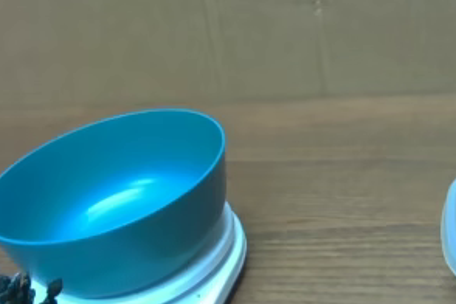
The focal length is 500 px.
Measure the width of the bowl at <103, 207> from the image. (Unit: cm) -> The span of the bowl at <103, 207> from edge to edge is 13.9 centimetres.
